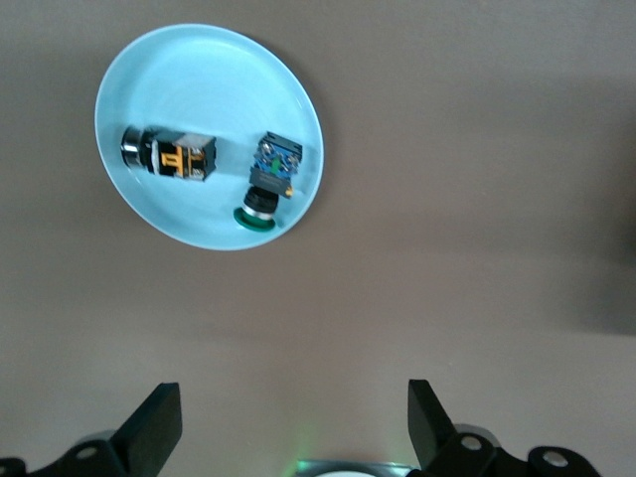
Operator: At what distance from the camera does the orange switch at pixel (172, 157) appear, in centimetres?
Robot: 29.8 cm
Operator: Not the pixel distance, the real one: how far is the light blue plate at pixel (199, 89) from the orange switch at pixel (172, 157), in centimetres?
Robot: 5.9 cm
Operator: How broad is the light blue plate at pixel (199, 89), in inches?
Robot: 7.3 in
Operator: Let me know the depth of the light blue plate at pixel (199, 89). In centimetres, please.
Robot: 30.6 cm
